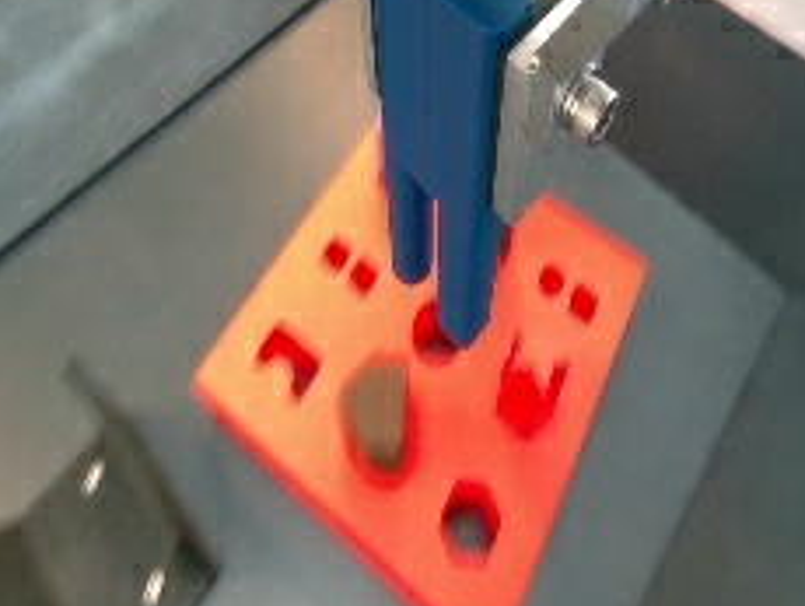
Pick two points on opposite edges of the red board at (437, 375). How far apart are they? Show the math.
Actual size: about 22.5 cm
Edges: (278, 262), (569, 469)
Size in the image = sqrt((569 - 278)^2 + (469 - 262)^2) = 357 px
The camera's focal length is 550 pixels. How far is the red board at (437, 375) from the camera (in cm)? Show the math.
Depth = focal length * actual size / size in the image = 550 * 22.5 / 357 = 34.7 cm
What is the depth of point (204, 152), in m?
0.50
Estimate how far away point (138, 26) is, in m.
0.50
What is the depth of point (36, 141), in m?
0.46
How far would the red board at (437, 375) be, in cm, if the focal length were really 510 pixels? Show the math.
Depth = focal length * actual size / size in the image = 510 * 22.5 / 357 = 32.1 cm
